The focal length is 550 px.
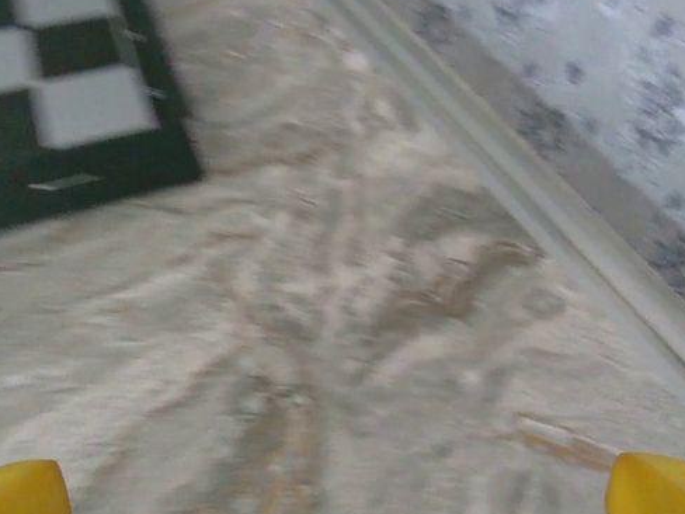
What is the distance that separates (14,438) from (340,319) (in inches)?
5.12

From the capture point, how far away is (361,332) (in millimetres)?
228

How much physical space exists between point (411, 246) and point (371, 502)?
11.3 centimetres

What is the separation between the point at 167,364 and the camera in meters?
0.21

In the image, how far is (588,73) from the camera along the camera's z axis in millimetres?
307

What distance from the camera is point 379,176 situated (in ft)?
0.91

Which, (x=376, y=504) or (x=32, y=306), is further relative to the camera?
(x=32, y=306)

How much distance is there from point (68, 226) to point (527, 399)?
0.21 m

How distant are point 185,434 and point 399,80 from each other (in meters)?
0.22

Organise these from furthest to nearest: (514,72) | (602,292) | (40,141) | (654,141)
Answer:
(514,72) > (654,141) > (602,292) > (40,141)

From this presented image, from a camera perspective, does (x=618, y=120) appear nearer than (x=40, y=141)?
No

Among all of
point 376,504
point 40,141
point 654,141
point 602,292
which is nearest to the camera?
point 376,504

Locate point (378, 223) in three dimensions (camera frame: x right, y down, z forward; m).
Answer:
(0.017, -0.015, 0.259)

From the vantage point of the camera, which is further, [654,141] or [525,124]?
[525,124]

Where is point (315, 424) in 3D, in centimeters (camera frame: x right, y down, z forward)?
(-1.0, 6.4, 20.6)

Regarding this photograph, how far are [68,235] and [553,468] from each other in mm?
224

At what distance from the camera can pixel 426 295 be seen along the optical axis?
24.1 cm

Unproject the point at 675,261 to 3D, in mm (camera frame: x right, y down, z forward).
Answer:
(184, 3, 303)

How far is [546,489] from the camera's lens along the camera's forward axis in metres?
0.20

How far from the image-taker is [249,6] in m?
0.34

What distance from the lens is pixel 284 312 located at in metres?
0.23

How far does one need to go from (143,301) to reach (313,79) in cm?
15.9

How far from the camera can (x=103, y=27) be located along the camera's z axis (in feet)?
0.84
